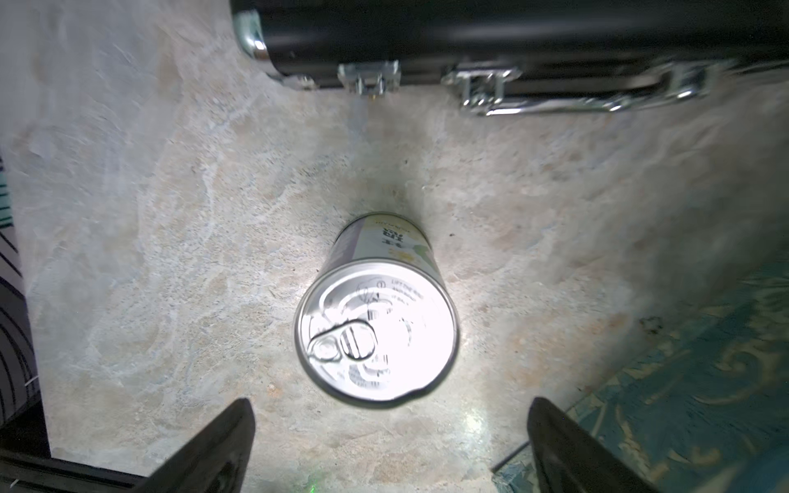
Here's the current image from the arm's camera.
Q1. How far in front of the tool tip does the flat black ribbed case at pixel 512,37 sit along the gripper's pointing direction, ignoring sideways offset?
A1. Close to 6.7 cm.

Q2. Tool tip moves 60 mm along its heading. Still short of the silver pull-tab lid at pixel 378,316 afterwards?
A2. no

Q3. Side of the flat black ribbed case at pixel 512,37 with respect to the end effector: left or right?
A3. My answer: right.

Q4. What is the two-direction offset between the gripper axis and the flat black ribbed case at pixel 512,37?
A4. The gripper should go 4.7 cm right and 10.9 cm up.

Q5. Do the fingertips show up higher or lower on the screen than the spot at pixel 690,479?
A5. The fingertips are higher in the shot.

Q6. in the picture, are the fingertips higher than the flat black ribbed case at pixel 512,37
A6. No.

